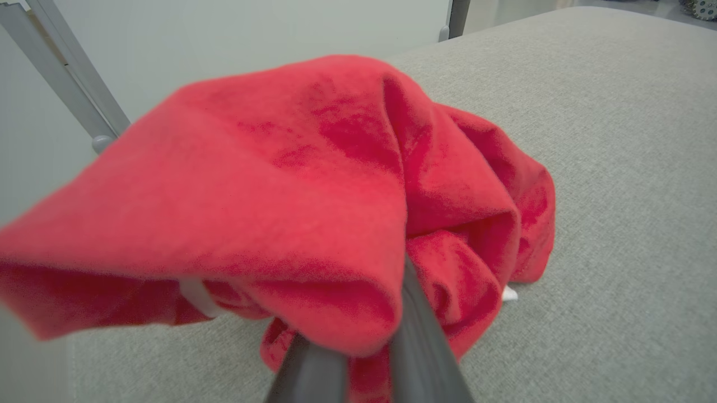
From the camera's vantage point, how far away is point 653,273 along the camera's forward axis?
5.97 inches

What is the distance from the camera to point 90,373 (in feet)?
0.494

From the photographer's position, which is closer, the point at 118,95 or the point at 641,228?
the point at 641,228

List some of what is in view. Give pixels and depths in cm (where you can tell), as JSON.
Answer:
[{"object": "plain red garment", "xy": [314, 184]}, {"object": "seat", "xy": [616, 167], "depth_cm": 20.6}]

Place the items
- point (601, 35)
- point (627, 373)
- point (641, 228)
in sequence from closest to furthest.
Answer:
point (627, 373), point (641, 228), point (601, 35)

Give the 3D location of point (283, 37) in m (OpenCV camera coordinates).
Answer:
(-0.171, -0.378, 0.630)

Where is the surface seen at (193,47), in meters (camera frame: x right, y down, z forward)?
(-0.328, -0.306, 0.537)

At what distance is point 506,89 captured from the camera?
0.294m

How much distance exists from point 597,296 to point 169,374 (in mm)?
231

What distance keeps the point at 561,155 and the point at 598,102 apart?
0.370 feet

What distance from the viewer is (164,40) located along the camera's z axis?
502 mm

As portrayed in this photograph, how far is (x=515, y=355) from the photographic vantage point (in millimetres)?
128

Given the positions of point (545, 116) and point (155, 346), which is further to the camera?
point (545, 116)

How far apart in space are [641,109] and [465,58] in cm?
20.0

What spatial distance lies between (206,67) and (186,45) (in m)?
0.053

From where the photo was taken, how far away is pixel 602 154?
0.709 feet

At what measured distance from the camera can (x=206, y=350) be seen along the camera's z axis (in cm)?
14.2

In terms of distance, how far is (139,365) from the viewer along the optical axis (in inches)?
5.68
